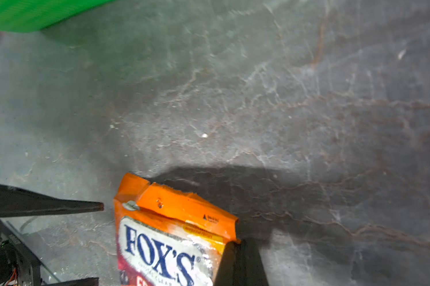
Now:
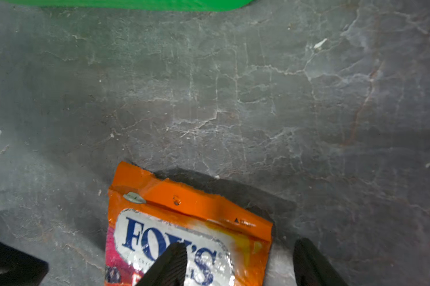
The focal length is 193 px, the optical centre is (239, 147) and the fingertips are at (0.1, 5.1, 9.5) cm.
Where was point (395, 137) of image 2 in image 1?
[361, 38]
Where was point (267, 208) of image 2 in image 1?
[254, 151]
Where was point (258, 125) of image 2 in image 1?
[232, 72]
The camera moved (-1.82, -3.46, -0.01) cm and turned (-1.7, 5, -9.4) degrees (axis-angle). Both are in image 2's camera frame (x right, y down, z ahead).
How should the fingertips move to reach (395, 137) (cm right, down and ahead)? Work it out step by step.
Same point in image 1: (361, 38)
Lens distortion: small, but non-square pixels can throw off triangulation
Depth by eye: about 8.9 cm
Right of the camera = (x - centre x) * depth / focal length = (395 - 239) * 8.9 / 193 = 7.2 cm
Down from the camera = (y - centre y) * depth / focal length = (137 - 147) * 8.9 / 193 = -0.5 cm
Offset = (right, down, depth) - fingertips = (7.2, -0.5, 8.9) - (0.1, 5.1, 9.5) = (7.1, -5.6, -0.6) cm
Is that point where the fingertips would close? no
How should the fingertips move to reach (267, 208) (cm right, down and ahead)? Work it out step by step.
Same point in image 1: (254, 151)
Lens distortion: small
With the camera's turn undone = (254, 151) rotated by (1.7, -5, 9.4) degrees = (237, 146)
Parallax in y = 146 - 208 = -62 px
Pixels from centre = 146 - 147 = -1 px
Depth = (focal length * move down - pixels from centre * move ahead) / parallax = (193 * (-3.46) - (-1) * (-0.01)) / (-62) = (-667.78 - 0.01) / (-62) = -667.79 / (-62) = 10.8 cm
Right of the camera: about 1.5 cm
Down from the camera: about 3.2 cm
Offset = (right, down, depth) - fingertips = (1.5, 3.2, 10.8) - (0.1, 5.1, 9.5) = (1.4, -1.9, 1.3) cm
Is that point where the fingertips would close? no
